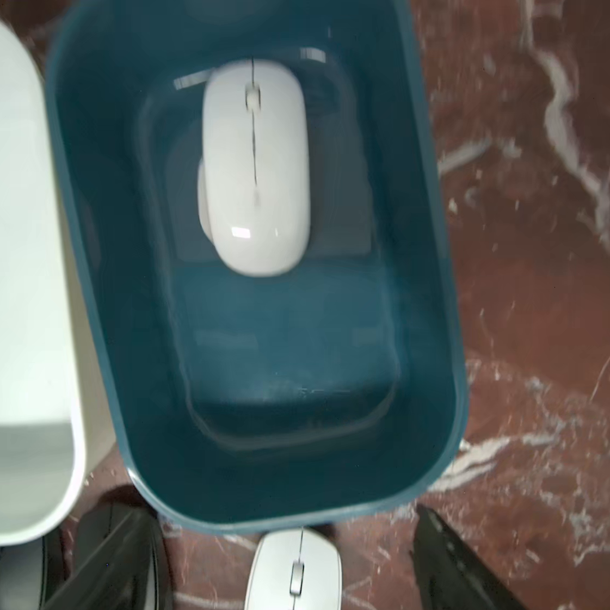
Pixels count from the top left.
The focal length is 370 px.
1. Estimate the distance between the fingertips and the slim white mouse located at (255, 167). Answer in inches.
6.4 inches
